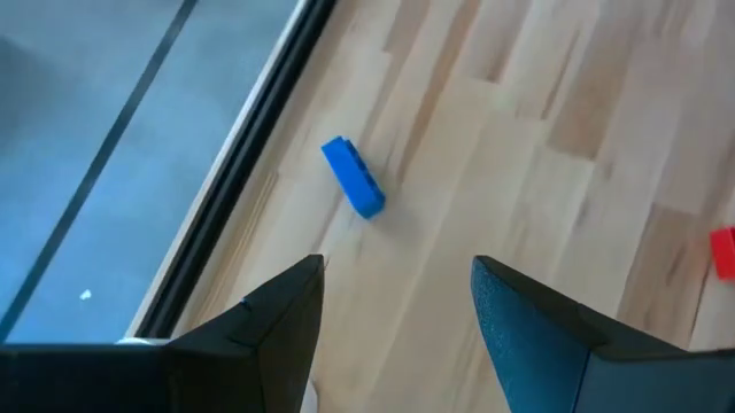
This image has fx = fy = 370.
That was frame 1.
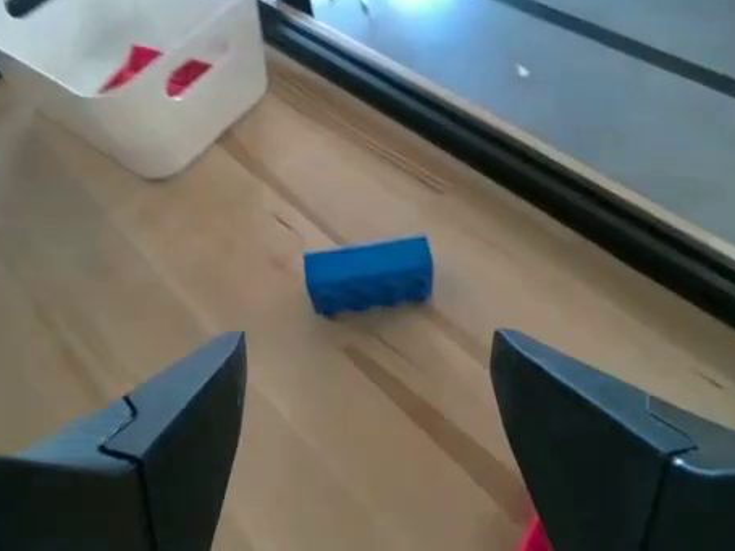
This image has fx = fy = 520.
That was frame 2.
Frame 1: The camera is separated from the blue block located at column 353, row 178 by 293mm.
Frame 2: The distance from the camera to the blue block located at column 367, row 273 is 258mm.
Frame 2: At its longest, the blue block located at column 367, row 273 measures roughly 63mm.
